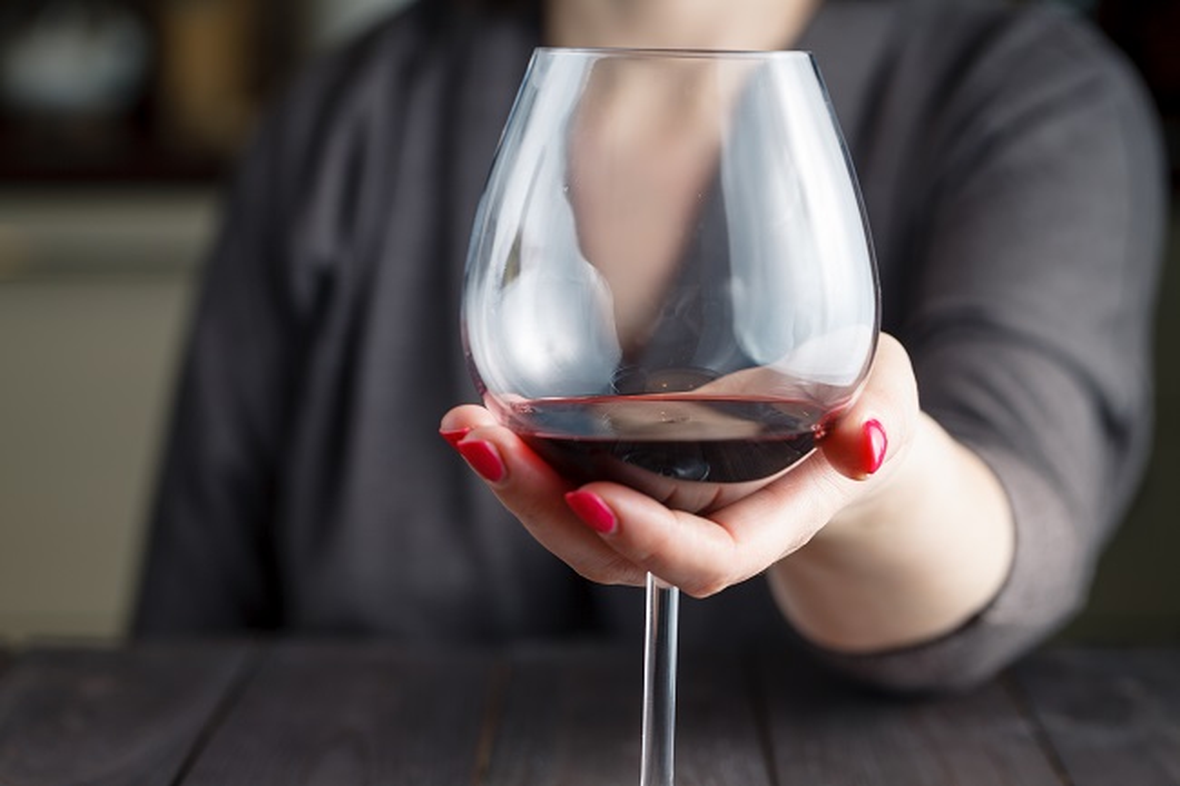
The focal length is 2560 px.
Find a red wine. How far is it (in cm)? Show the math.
Position in the image: (670, 434)
Edges: (511, 423), (823, 434)
Span in the image = sqrt((823 - 511)^2 + (434 - 423)^2) = 312 px
Real span: about 8.1 cm
Depth = focal length * real span / span in the image = 2560 * 8.1 / 312 = 66.5 cm
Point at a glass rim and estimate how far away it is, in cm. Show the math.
Position in the image: (683, 51)
Edges: (538, 51), (814, 55)
Span in the image = sqrt((814 - 538)^2 + (55 - 51)^2) = 276 px
Real span: about 6.9 cm
Depth = focal length * real span / span in the image = 2560 * 6.9 / 276 = 64.0 cm
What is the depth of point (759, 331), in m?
0.659
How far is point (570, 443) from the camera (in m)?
0.659
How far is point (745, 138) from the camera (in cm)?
64.6
